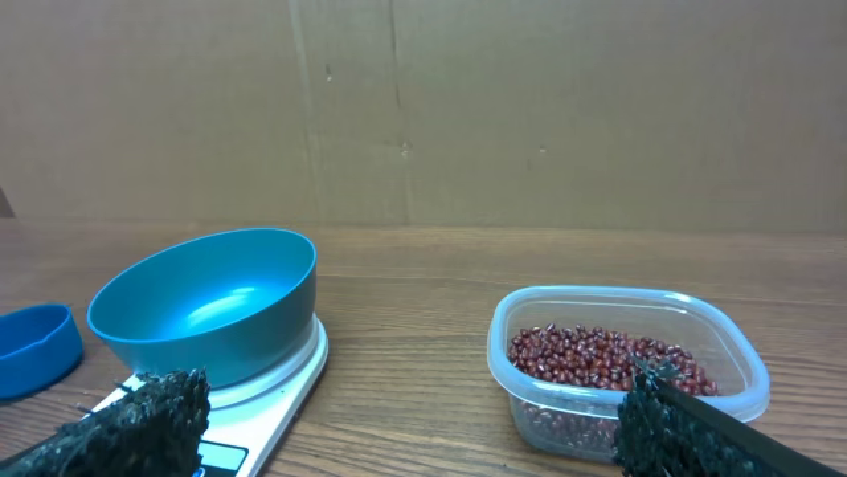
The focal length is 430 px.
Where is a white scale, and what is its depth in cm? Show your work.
Location: (257, 404)
Edge pixels: (237, 383), (293, 422)
Size in the image = √((293 - 237)² + (422 - 383)²) = 68 px
Physical size ≈ 5.0 cm
Distance = focal length × physical size / size in the image = 430 × 5.0 / 68 = 31.6 cm
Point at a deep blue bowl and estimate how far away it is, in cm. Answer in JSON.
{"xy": [207, 306], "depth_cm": 40.3}
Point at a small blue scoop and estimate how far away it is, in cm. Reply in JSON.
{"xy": [36, 362], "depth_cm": 36.9}
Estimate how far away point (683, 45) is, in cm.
49.2
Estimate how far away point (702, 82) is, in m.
0.503
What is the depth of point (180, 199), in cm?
74.0
